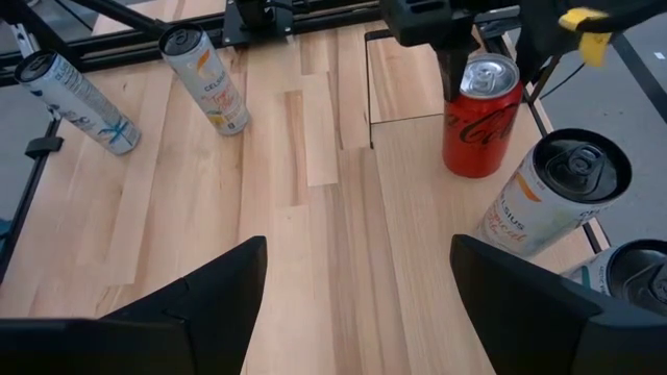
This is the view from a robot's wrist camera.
Prompt: In the picture, if the red cola can near (480, 114) slid a little to the left, would the sideways gap between the red cola can near (480, 114) and the pale can near (623, 272) widen?
Response: yes

Prompt: At a constant speed, which of the red cola can near (480, 114) or the pale can near (623, 272) would the camera reach sooner if heading straight for it?
Response: the pale can

Prompt: Would you disagree or agree that, from the camera's view, the white can near (570, 178) is not on the gripper's left?
Response: agree

Prompt: Treating the image as a 2D array with row 0 at the bottom, is the red cola can near (480, 114) in a lower-numbered row than the white can near (570, 178)?
Response: no

Prompt: Which way must the camera pan, right or left, for the white can near (570, 178) to leave the frame without ever passing the middle?
Response: left

Prompt: Suppose something hits the red cola can near (480, 114) on the side next to the pale can near (623, 272). Does the red cola can near (480, 114) move left or right in the image?
Response: left

